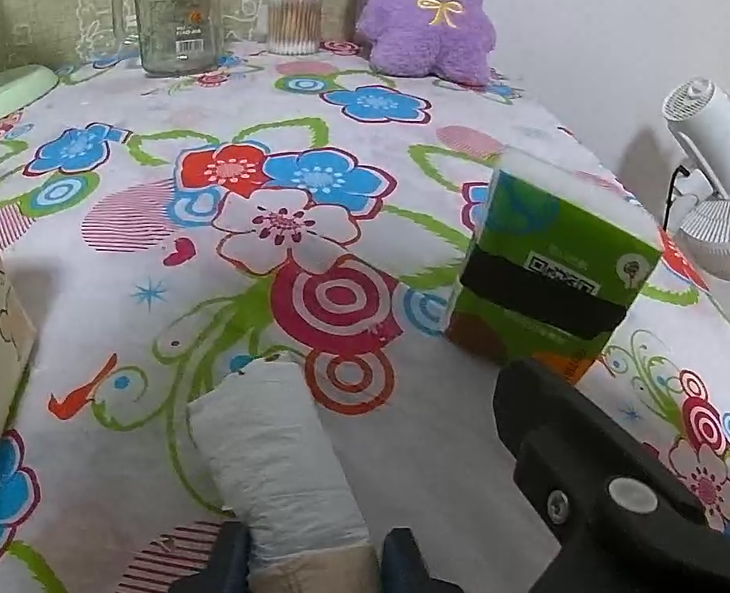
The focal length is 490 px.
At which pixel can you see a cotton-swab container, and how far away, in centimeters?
(295, 23), 44.2 centimeters

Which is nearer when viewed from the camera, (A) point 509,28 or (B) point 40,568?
(B) point 40,568

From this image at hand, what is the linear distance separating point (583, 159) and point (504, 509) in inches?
12.17

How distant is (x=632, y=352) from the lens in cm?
19.0

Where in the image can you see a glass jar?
(172, 11)

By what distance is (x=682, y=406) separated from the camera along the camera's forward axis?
0.17m

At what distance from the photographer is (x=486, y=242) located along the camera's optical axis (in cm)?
14.4

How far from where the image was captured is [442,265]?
21.0 centimetres

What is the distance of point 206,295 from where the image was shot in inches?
7.07

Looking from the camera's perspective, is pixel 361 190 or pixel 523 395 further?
pixel 361 190

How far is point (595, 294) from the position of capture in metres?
0.14

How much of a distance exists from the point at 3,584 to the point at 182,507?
0.198 feet

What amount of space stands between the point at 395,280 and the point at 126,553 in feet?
0.46

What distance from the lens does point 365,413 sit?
14.9 centimetres

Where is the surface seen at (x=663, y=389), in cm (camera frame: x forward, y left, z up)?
(17.7, -12.8, -3.1)

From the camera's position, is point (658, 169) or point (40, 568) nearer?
point (40, 568)

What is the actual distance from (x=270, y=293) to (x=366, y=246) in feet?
0.17

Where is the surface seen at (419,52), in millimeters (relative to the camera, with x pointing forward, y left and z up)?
(414, -55, 231)

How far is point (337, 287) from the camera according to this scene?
0.19 meters
